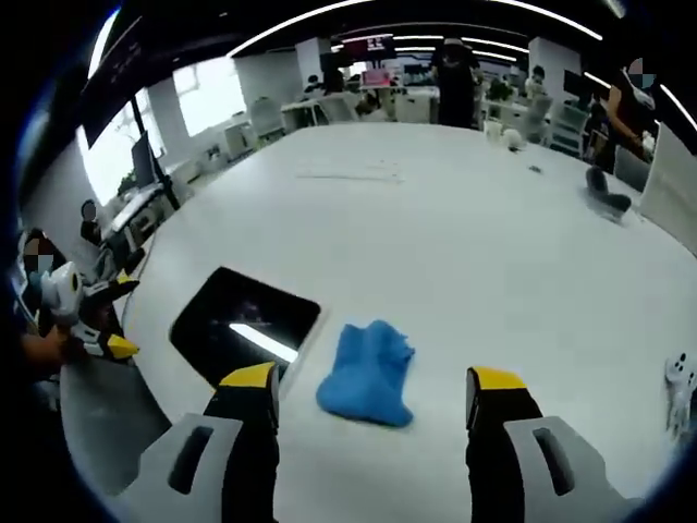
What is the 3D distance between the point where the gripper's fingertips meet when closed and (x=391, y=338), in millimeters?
88

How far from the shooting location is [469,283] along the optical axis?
27.1 centimetres

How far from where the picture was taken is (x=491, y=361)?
0.199 m

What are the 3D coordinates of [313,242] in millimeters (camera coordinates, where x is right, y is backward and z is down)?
(-80, -363, -38)

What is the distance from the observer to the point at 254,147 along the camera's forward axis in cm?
353.6

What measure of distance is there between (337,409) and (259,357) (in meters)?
0.113

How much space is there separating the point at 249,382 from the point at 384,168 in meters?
0.553

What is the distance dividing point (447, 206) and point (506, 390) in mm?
370

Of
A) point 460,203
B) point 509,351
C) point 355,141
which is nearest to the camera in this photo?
point 509,351

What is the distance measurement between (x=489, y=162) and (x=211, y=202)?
32.72 inches

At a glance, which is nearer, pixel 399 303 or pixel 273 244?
pixel 399 303

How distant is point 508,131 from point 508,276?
0.704m

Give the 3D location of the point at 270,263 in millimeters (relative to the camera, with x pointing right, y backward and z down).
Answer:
(-146, -343, -5)

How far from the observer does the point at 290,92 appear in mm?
4755

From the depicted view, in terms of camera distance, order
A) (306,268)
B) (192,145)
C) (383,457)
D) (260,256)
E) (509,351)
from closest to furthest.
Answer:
(383,457) < (509,351) < (306,268) < (260,256) < (192,145)

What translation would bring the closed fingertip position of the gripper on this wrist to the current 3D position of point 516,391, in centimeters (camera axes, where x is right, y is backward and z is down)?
(5.4, 5.7, -0.2)

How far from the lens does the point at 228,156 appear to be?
369.1 centimetres

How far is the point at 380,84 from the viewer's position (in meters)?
2.218

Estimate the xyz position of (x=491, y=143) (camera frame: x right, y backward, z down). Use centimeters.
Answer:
(47.1, -65.6, -44.9)

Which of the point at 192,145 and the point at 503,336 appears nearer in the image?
the point at 503,336

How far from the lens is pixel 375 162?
567 millimetres

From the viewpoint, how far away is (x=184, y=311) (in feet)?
0.948

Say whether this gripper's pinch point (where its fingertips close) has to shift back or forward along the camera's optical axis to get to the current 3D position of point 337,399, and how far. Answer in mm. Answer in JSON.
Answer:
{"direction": "forward", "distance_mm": 46}

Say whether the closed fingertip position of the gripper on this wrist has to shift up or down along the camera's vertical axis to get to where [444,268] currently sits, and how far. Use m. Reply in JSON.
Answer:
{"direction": "up", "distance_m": 0.052}

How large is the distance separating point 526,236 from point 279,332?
0.402m

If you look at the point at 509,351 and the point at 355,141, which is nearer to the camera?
the point at 509,351

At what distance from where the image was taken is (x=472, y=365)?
20.1 centimetres
